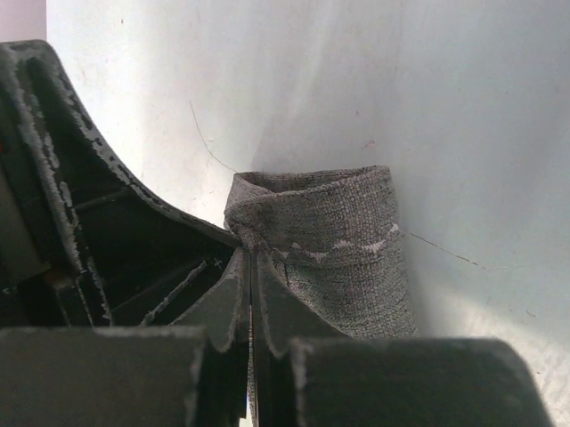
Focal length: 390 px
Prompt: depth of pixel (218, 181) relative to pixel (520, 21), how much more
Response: 0.096 m.

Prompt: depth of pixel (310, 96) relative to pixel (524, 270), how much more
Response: 0.040 m.

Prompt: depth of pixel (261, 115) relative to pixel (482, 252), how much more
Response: 0.053 m.

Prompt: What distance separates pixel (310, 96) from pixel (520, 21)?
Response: 0.075 m.

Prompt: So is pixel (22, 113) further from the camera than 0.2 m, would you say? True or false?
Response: False.

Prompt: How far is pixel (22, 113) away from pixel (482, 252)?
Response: 0.136 m.

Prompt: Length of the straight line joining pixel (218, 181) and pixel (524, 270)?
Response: 0.145 m.

